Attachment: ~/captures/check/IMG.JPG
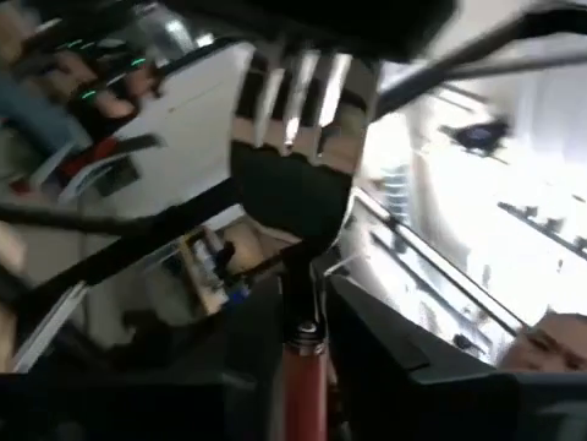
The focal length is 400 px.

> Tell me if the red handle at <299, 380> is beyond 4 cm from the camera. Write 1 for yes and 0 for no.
1
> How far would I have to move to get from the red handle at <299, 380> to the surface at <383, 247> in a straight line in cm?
366.7 cm
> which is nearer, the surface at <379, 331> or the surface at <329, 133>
the surface at <379, 331>
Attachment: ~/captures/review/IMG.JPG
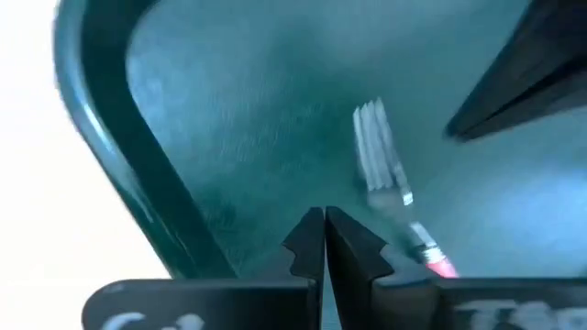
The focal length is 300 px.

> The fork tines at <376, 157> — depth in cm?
17.9 cm
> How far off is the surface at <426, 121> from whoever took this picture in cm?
19.3 cm
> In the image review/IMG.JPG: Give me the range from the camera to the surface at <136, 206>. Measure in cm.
12.1 cm
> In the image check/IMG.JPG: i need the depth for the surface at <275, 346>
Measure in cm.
7.5 cm
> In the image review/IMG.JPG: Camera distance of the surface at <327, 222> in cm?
9.3 cm
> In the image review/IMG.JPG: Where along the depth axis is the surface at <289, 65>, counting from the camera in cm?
16.3 cm
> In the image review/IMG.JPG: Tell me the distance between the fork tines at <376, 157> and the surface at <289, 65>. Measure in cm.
7.4 cm
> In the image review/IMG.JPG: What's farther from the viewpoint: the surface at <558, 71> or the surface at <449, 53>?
the surface at <449, 53>
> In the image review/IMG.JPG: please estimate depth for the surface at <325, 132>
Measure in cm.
16.8 cm
